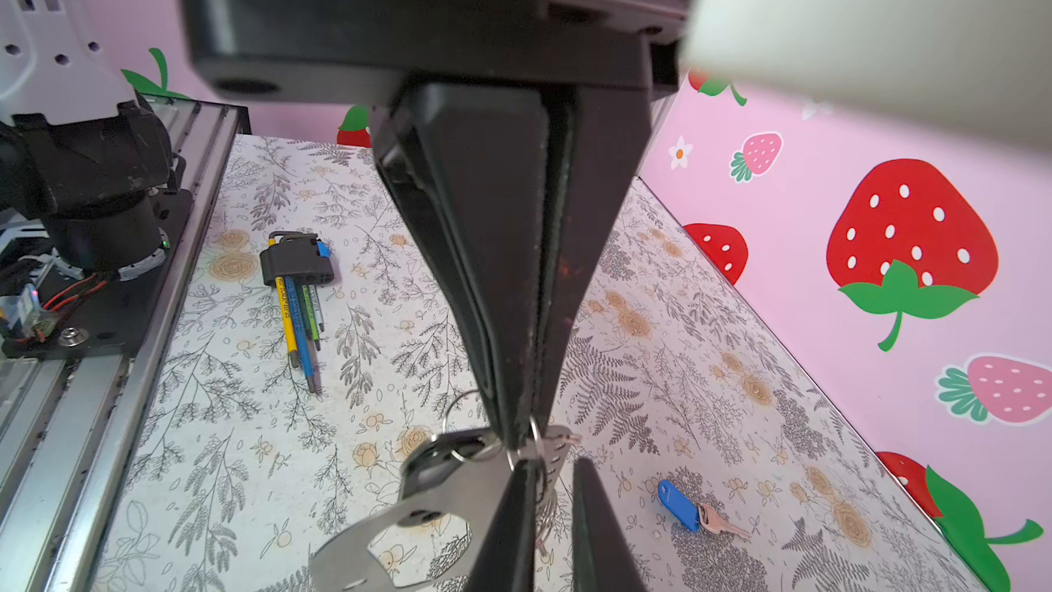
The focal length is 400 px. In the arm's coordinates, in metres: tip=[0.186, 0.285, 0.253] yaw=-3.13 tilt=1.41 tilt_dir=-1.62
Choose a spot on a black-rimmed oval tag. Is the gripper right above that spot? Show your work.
Black-rimmed oval tag: at (433, 468)
Spot straight below the gripper: (549, 482)
Error right in the image ≈ -0.027 m
Error up in the image ≈ 0.006 m
Image right, in the arm's axes = (cos(yaw), sin(yaw)) = (cos(-3.13), sin(-3.13)) = (-1.000, -0.012)
Image up, in the arm's axes = (-sin(yaw), cos(yaw)) = (0.012, -1.000)
Move = error right · image right + error up · image up = -0.027 · (-1.000, -0.012) + 0.006 · (0.012, -1.000) = (0.027, -0.006) m
Target = tip + move = (0.186, 0.285) + (0.027, -0.006) = (0.213, 0.279) m
Distance to move = √(0.027² + (-0.006)²) = 0.028 m
Lined up (within 0.02 m)? 0.028 ≥ 0.02, so no
